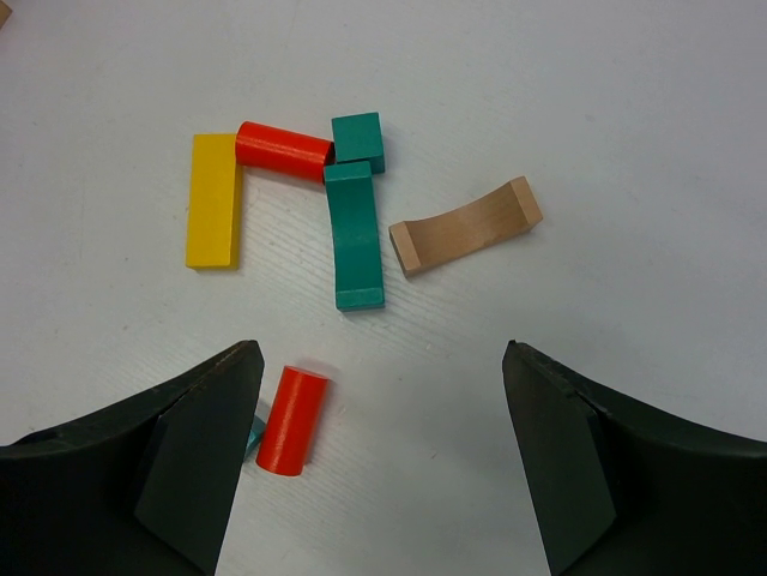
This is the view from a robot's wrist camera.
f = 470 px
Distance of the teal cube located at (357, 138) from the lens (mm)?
About 245 mm.
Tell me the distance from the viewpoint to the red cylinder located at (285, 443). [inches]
The depth is 9.0 in.
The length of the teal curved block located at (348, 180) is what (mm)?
Approximately 74 mm.
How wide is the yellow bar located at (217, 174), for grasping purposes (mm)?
Something like 28 mm.
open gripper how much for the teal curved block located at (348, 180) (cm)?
I'd put it at 2.3 cm.
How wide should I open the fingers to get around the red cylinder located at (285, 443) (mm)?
Something like 22 mm.
